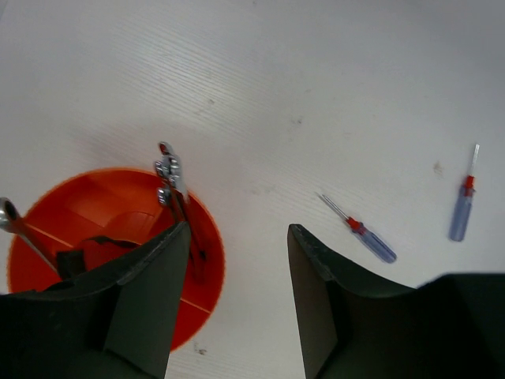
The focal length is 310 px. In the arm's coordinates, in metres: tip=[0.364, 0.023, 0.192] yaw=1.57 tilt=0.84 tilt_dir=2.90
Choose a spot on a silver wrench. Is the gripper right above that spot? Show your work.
Silver wrench: pixel (169, 175)
Spot straight below the gripper: (200, 197)
Error right in the picture ~ -0.031 m
Error up in the picture ~ 0.025 m
Picture right, in the arm's axes = (cos(yaw), sin(yaw)) = (cos(1.57), sin(1.57)) = (0.001, 1.000)
Picture up, in the arm's axes = (-sin(yaw), cos(yaw)) = (-1.000, 0.001)
Move = error right * picture right + error up * picture up = -0.031 * (0.001, 1.000) + 0.025 * (-1.000, 0.001) = (-0.025, -0.031) m
New position = tip + move = (0.364, 0.023) + (-0.025, -0.031) = (0.339, -0.008) m
Length of the move = sqrt((-0.025)**2 + (-0.031)**2) = 0.040 m
Lined up (within 0.02 m)? 0.040 >= 0.02, so no
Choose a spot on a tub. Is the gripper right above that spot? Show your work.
Tub: pixel (95, 205)
Spot straight below the gripper: (200, 197)
Error right in the picture ~ -0.095 m
Error up in the picture ~ -0.003 m
Picture right, in the arm's axes = (cos(yaw), sin(yaw)) = (cos(1.57), sin(1.57)) = (0.001, 1.000)
Picture up, in the arm's axes = (-sin(yaw), cos(yaw)) = (-1.000, 0.001)
Move = error right * picture right + error up * picture up = -0.095 * (0.001, 1.000) + (-0.003) * (-1.000, 0.001) = (0.003, -0.095) m
New position = tip + move = (0.364, 0.023) + (0.003, -0.095) = (0.367, -0.072) m
Length of the move = sqrt(0.003**2 + (-0.095)**2) = 0.095 m
Lined up (within 0.02 m)? 0.095 >= 0.02, so no
